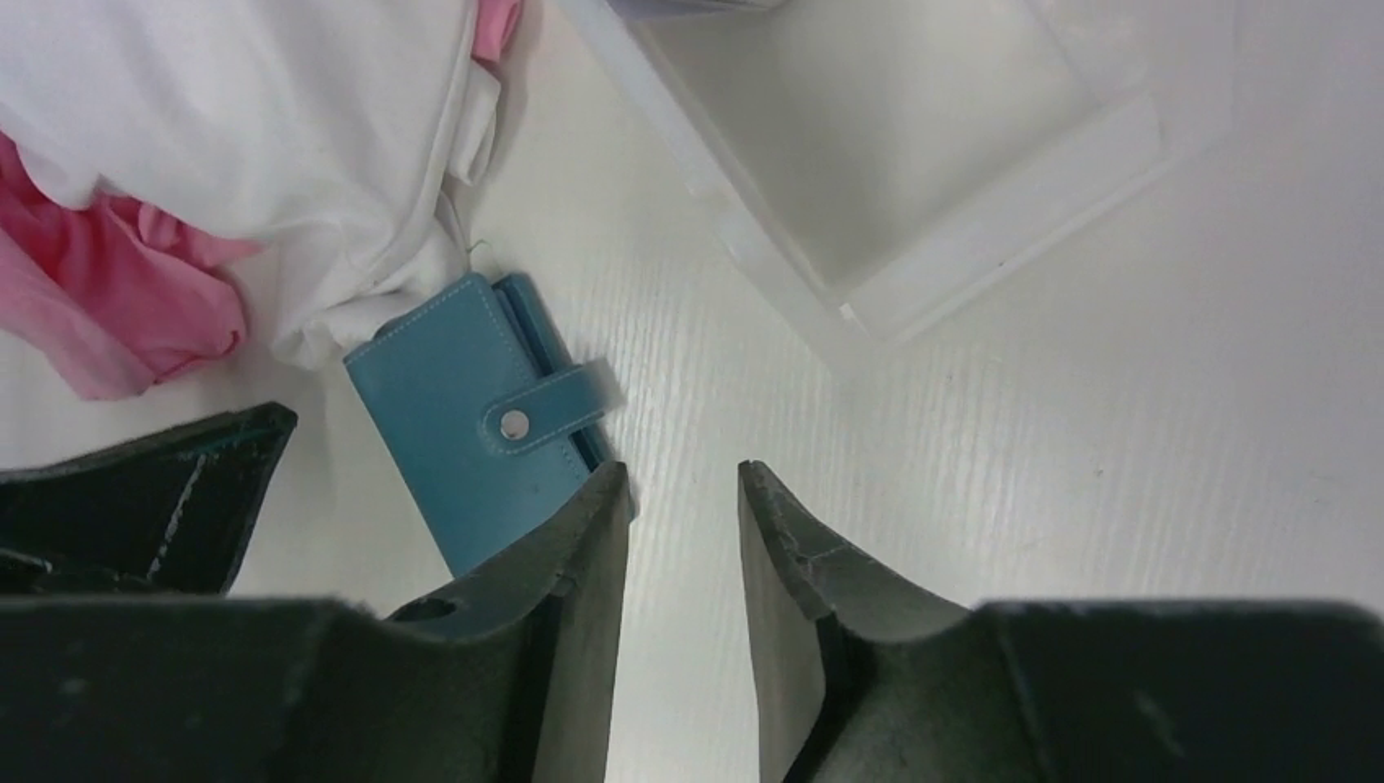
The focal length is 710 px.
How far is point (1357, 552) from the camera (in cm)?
21.3
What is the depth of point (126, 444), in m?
0.235
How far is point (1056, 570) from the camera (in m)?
0.234
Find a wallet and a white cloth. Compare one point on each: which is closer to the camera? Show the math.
Wallet: at (482, 403), depth ≈ 25.9 cm
White cloth: at (261, 113), depth ≈ 22.2 cm
Depths: 22.2 < 25.9
Answer: white cloth
